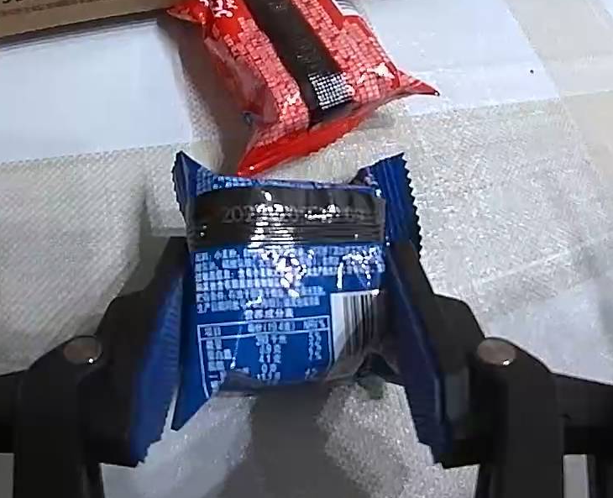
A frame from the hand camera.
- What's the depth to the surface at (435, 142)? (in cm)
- Roughly 16.8 cm.
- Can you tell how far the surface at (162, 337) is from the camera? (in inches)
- Roughly 3.6 in.
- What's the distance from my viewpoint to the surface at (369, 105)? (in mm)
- Roughly 137 mm.
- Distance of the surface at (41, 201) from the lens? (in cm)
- Roughly 13.5 cm.
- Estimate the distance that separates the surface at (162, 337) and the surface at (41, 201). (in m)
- Roughly 0.072 m.
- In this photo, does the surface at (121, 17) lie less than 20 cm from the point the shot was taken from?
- Yes.
